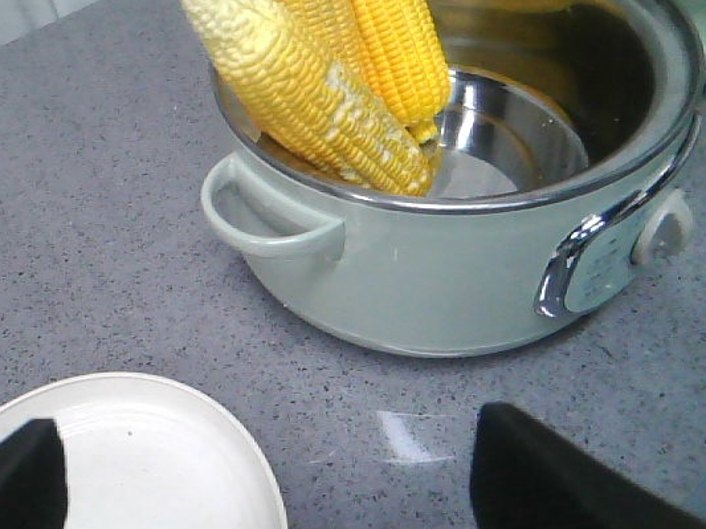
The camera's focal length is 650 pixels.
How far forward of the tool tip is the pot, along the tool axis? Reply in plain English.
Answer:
Looks like 29.1 cm.
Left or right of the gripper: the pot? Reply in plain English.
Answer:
Should be right.
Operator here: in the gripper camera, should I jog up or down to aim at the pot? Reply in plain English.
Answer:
Nudge it up.
